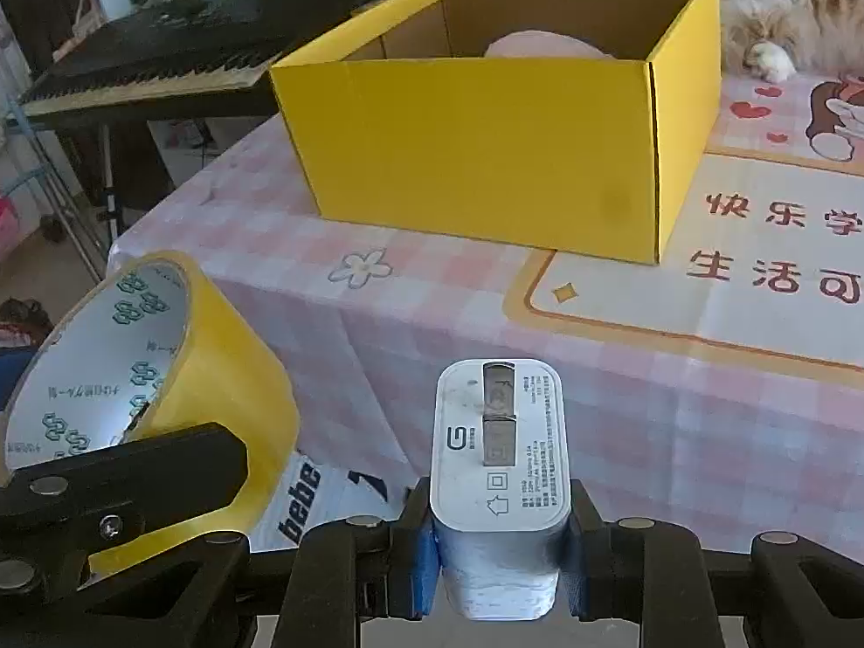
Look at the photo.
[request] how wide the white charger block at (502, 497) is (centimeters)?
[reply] 2.4 cm
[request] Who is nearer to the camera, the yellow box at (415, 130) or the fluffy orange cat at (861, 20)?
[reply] the yellow box
